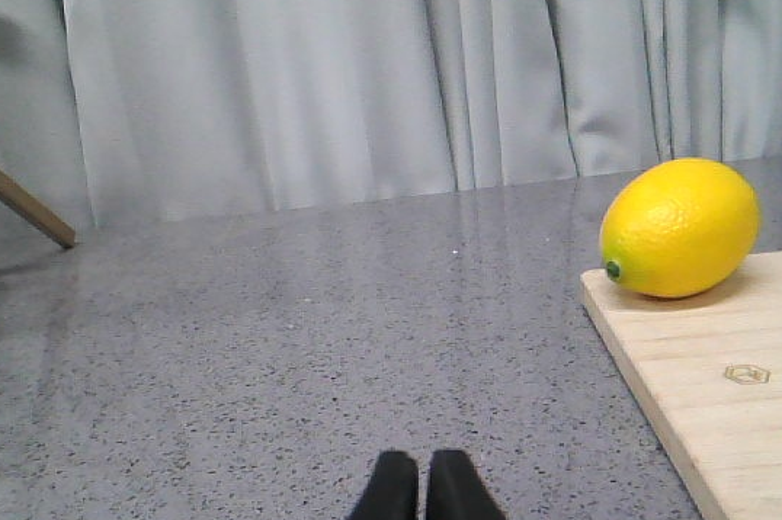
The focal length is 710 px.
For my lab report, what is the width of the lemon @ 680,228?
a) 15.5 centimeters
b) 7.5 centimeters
b
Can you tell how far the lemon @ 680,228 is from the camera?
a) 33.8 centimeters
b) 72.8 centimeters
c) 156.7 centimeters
a
